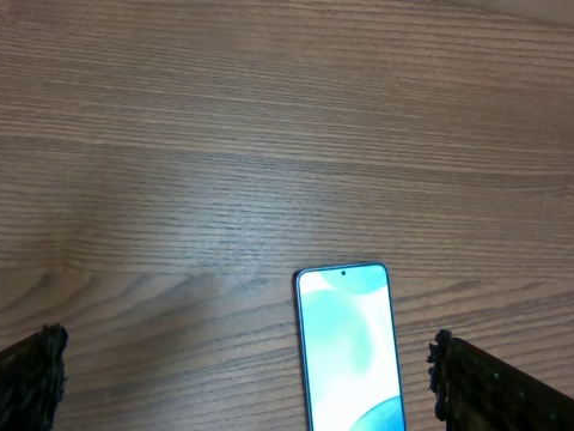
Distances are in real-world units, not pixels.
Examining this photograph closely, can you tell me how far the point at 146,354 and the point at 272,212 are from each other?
133 mm

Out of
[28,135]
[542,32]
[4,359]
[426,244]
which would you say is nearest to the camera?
[4,359]

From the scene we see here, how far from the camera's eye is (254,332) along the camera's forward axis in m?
0.279

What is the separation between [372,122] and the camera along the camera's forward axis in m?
0.332

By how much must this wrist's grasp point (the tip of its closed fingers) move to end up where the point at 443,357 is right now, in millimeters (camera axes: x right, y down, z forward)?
(48, 1, 4)

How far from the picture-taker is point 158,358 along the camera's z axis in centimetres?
25.6

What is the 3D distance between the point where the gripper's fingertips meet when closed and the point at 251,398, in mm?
202

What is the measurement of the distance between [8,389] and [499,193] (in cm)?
38.5

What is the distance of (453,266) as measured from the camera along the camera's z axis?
0.339 meters

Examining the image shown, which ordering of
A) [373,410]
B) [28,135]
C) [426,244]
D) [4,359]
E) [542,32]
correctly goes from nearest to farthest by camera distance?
[4,359], [28,135], [373,410], [426,244], [542,32]

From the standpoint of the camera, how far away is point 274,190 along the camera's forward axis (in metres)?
0.297

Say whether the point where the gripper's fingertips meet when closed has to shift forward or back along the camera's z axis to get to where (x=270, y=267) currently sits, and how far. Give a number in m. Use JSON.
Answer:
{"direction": "forward", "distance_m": 0.194}

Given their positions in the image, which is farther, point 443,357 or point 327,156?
point 327,156

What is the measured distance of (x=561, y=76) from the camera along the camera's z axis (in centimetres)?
40.7

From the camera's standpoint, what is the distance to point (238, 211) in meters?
0.286

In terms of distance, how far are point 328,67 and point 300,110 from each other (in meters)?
0.047

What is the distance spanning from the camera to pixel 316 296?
0.288 meters

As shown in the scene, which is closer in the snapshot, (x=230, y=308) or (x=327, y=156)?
(x=230, y=308)

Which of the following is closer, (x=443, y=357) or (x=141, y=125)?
(x=443, y=357)

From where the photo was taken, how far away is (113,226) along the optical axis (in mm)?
257

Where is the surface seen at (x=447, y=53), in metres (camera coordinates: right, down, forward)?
(0.146, -0.148, 0.367)

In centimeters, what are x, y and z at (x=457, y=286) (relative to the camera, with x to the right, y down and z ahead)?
(14.1, 5.9, 33.8)

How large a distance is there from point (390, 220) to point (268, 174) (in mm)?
108

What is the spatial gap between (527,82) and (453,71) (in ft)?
0.275

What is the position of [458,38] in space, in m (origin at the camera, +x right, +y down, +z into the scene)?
(0.158, -0.163, 0.373)

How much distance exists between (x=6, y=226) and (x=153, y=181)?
3.89 inches

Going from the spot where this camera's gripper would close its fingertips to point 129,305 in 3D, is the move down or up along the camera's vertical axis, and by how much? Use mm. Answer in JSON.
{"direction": "down", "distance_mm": 27}
